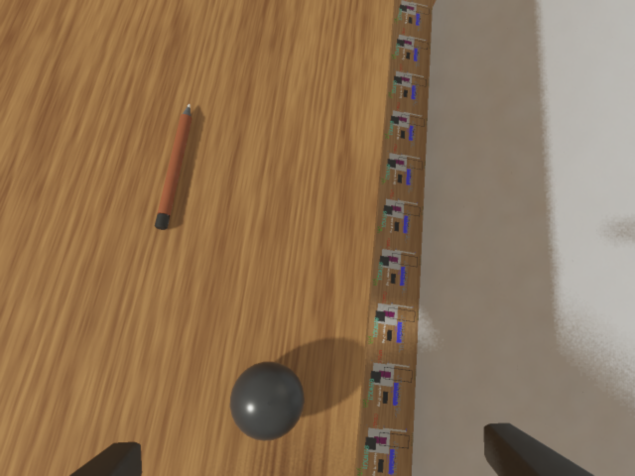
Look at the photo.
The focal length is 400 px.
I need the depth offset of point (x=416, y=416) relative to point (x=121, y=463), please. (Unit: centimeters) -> 90.9 cm.
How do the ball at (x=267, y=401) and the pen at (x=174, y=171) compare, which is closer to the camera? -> The ball.
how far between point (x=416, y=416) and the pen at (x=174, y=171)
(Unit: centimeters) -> 93.9 cm.
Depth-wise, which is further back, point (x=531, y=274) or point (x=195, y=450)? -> Point (x=531, y=274).
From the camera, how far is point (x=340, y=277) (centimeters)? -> 28.5 cm.
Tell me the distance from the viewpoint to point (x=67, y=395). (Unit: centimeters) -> 23.6 cm.
